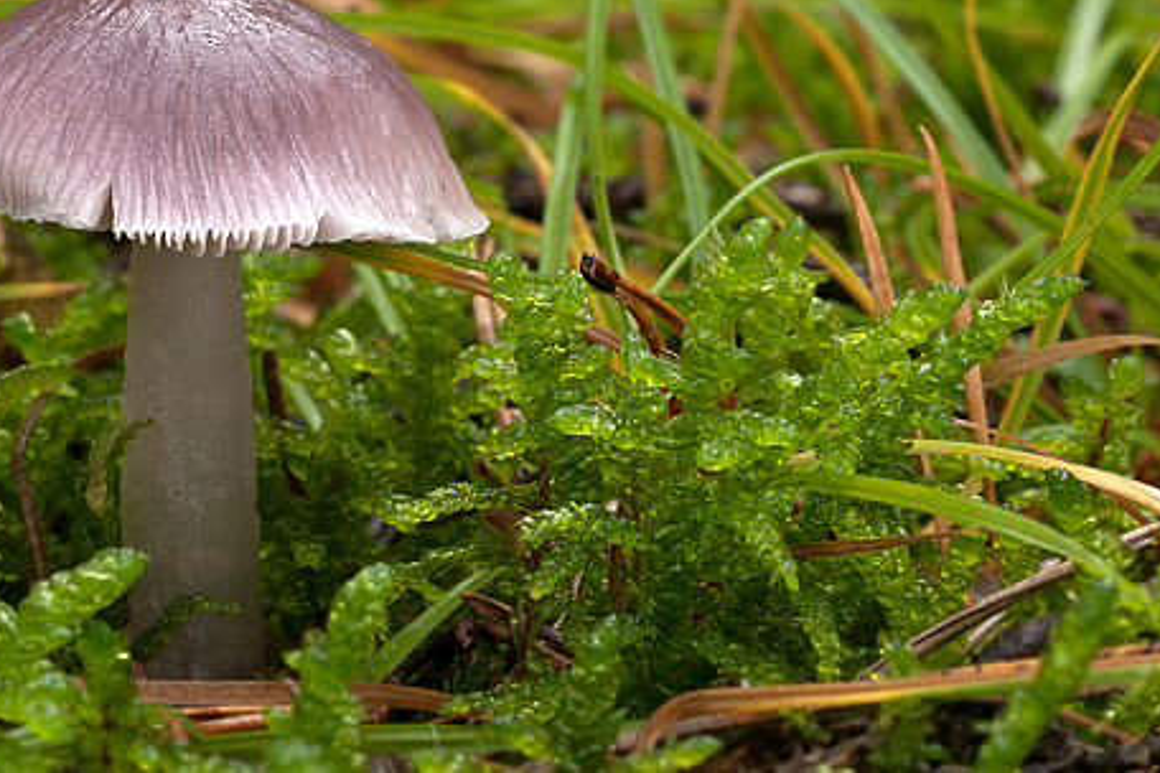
I need the width of the mushroom stem at pixel (192, 458). Give it in m.
Answer: 0.009
From this vantage point, how far off is the mushroom at pixel (192, 191) in m?
Answer: 0.141
